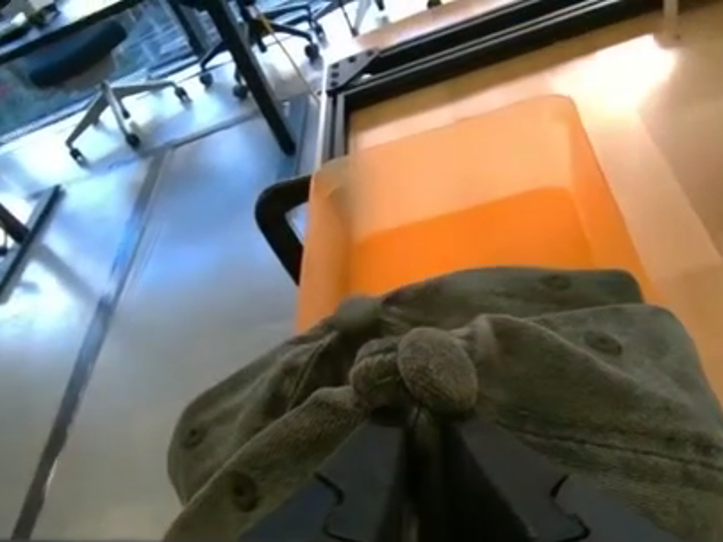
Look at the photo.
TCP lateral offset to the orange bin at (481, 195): Right by 6.9 cm
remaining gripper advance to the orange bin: 34.3 cm
